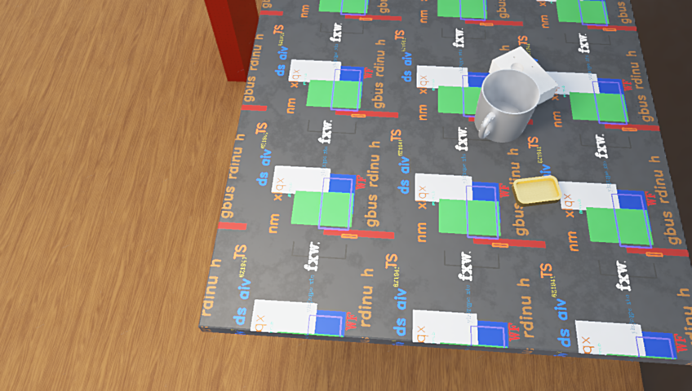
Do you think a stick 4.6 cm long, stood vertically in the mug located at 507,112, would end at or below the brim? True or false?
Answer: True.
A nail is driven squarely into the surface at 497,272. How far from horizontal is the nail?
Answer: 90°.
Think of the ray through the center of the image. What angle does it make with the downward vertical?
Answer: 29°.
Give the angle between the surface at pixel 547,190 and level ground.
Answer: 0°.
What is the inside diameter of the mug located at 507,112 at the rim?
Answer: 9.1 cm.
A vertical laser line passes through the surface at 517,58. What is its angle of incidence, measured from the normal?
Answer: 1°.
